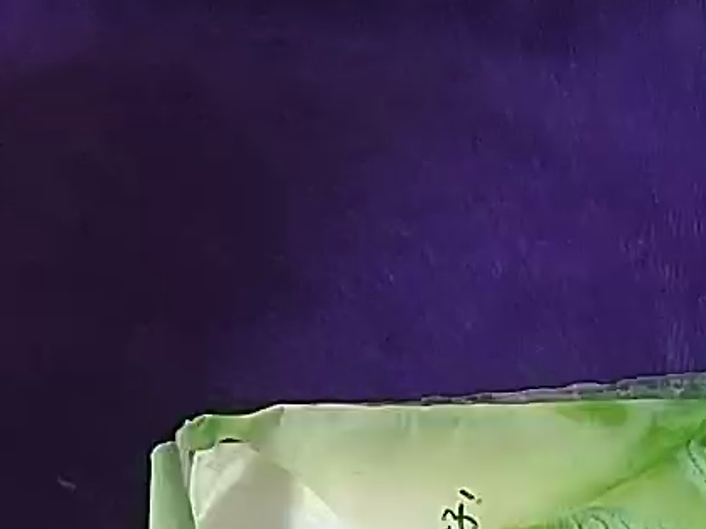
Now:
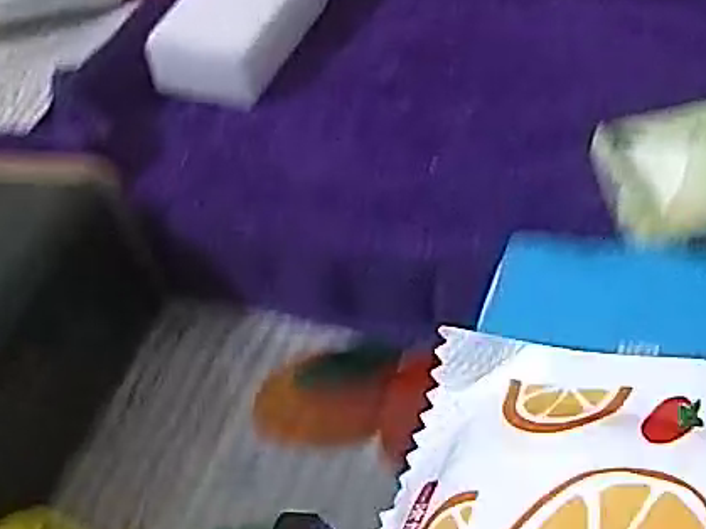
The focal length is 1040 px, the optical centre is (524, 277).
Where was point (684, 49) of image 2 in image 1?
[560, 197]
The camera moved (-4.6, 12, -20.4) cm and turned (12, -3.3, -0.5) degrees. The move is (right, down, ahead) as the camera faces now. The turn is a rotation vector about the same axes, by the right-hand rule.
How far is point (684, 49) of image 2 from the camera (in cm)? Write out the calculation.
Same point in image 1: (560, 197)
Lens distortion: small
Corrected for the turn = (560, 197) rotated by (-12, 3.3, 0.5) degrees = (621, 417)
Disparity in y = 417 - 49 = 368 px
Pixels from centre = 417 - 277 = 140 px
Depth = (focal length * move down - pixels from centre * move ahead) / disparity = (1040 * 12 - 140 * (-20.4)) / 368 = (12480 - (-2856)) / 368 = 15336 / 368 = 41.7 cm
